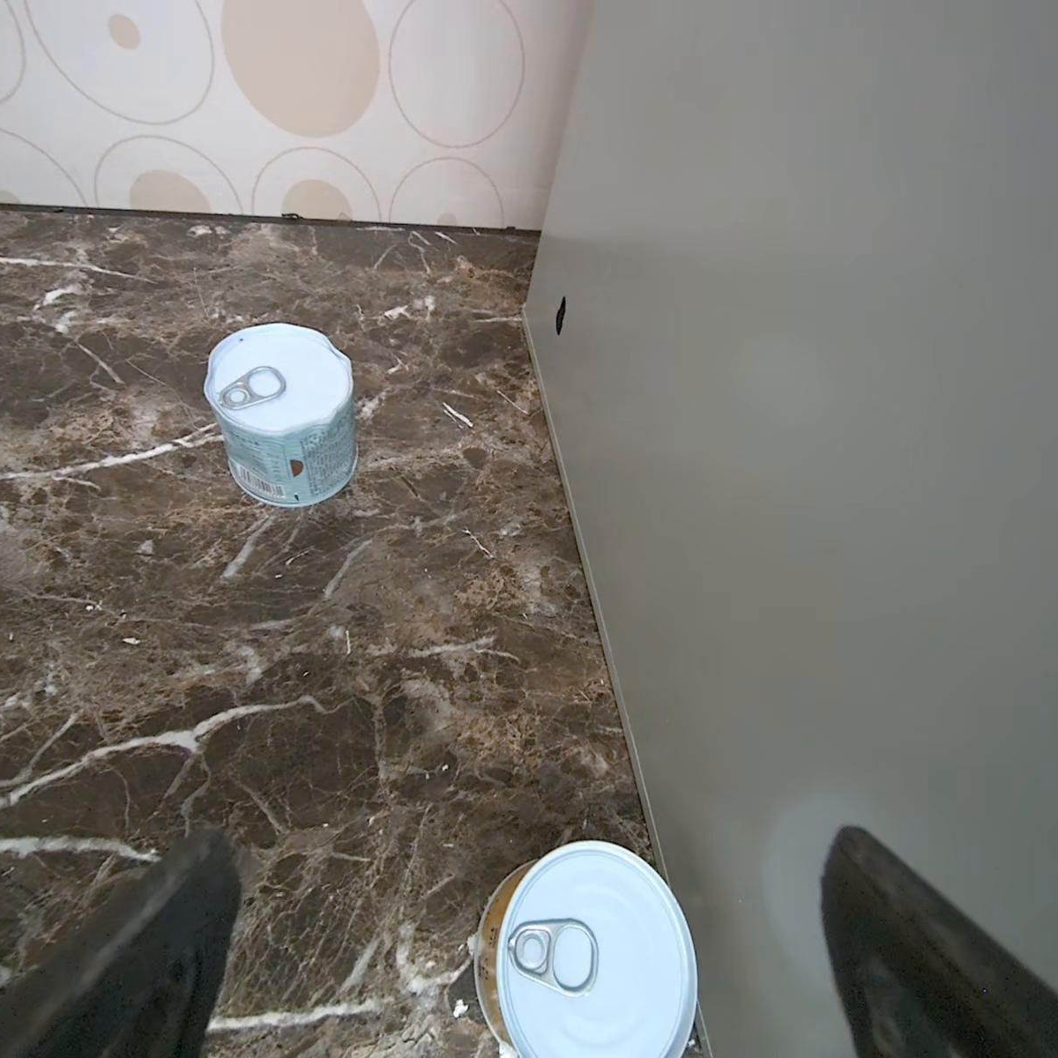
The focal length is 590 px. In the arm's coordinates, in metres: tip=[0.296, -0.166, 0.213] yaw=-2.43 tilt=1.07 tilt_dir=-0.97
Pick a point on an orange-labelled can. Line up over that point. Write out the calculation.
Orange-labelled can: at (593, 953)
Spot straight below the gripper: (427, 927)
Offset right in the picture ≈ 0.057 m
Offset up in the picture ≈ -0.009 m
Picture right, in the arm's axes = (cos(yaw), sin(yaw)) = (cos(-2.43), sin(-2.43)) = (-0.757, -0.653)
Picture up, in the arm's axes = (-sin(yaw), cos(yaw)) = (0.653, -0.757)
Move = offset right · picture right + offset up · picture up = 0.057 · (-0.757, -0.653) + (-0.009) · (0.653, -0.757) = (-0.049, -0.030) m
Goal = tip + move = (0.296, -0.166) + (-0.049, -0.030) = (0.247, -0.196) m
Distance to move = √((-0.049)² + (-0.030)²) = 0.057 m
Already lined up (within 0.02 m)? 0.057 ≥ 0.02, so no
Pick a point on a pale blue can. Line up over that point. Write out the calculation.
Pale blue can: at (283, 422)
Spot straight below the gripper: (427, 927)
Offset right in the picture ≈ -0.096 m
Offset up in the picture ≈ 0.203 m
Picture right, in the arm's axes = (cos(yaw), sin(yaw)) = (cos(-2.43), sin(-2.43)) = (-0.757, -0.653)
Picture up, in the arm's axes = (-sin(yaw), cos(yaw)) = (0.653, -0.757)
Move = offset right · picture right + offset up · picture up = -0.096 · (-0.757, -0.653) + 0.203 · (0.653, -0.757) = (0.205, -0.091) m
Goal = tip + move = (0.296, -0.166) + (0.205, -0.091) = (0.501, -0.257) m
Distance to move = √(0.205² + (-0.091)²) = 0.224 m
Already lined up (within 0.02 m)? 0.224 ≥ 0.02, so no
